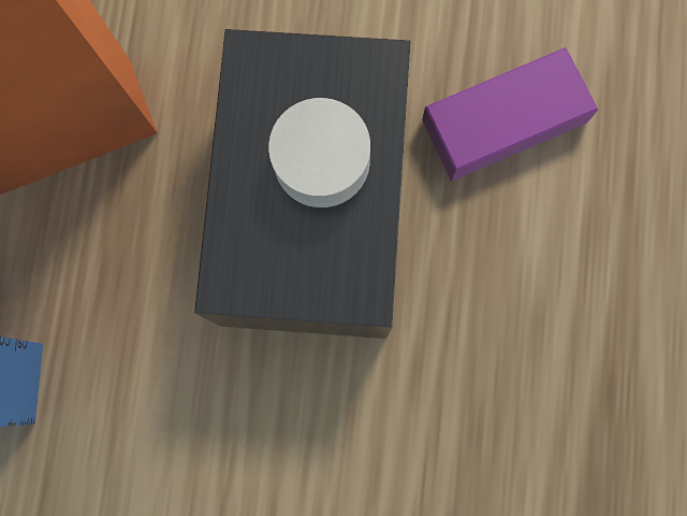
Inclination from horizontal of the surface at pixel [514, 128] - 0 deg
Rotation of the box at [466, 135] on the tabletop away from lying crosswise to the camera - 24 deg
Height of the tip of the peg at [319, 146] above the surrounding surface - 1.7 centimeters
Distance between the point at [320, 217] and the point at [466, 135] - 7.9 centimeters
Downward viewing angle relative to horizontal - 80 deg
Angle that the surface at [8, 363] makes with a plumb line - 0 deg
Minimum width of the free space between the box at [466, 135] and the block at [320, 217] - 0.9 centimeters
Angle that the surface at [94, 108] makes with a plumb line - 0 deg
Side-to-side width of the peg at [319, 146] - 3.4 centimeters
